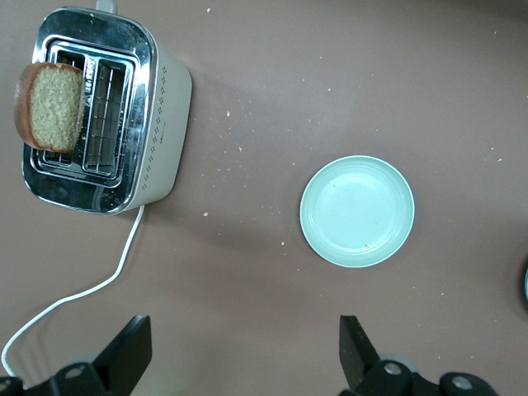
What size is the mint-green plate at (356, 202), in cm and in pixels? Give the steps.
Actual size ≈ 19.8 cm
Edges: (300, 211), (414, 211)
Size in pixels = 414 − 300 = 114 px
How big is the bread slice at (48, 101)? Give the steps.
Actual size ≈ 9.8 cm
Edges: (46, 149), (50, 64)
Size in pixels = √((50 − 46)² + (149 − 64)²) = 85 px
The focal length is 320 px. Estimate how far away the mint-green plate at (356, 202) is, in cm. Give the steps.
Depth = focal length × actual size ÷ size in pixels = 320 × 19.8 ÷ 114 = 55.6 cm
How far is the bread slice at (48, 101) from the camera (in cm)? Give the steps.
Depth = focal length × actual size ÷ size in pixels = 320 × 9.8 ÷ 85 = 36.9 cm
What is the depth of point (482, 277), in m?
0.583
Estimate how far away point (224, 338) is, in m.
0.619
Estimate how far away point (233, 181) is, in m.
0.579
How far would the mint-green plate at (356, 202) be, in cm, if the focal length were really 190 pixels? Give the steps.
Depth = focal length × actual size ÷ size in pixels = 190 × 19.8 ÷ 114 = 33.0 cm
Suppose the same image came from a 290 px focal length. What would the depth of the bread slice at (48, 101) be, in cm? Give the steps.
Depth = focal length × actual size ÷ size in pixels = 290 × 9.8 ÷ 85 = 33.4 cm
